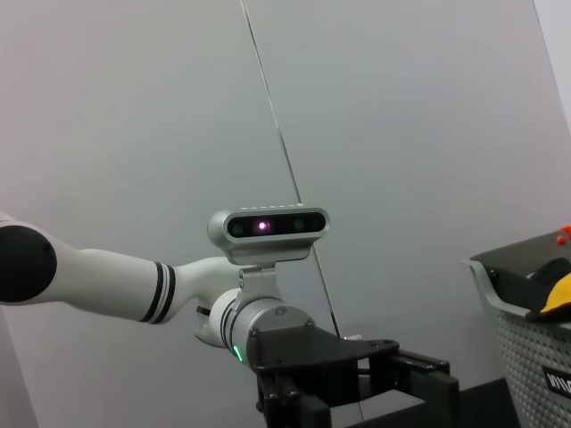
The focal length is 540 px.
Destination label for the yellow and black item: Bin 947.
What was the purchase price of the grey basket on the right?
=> The price of the basket cannot be determined from the photo.
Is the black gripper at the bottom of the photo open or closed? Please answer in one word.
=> Open
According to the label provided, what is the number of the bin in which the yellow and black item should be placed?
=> The item should be placed in Bin 947.
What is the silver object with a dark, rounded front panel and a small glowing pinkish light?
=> It is a camera mounted on the robot arm.
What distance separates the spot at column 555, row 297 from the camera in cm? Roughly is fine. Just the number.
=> 40
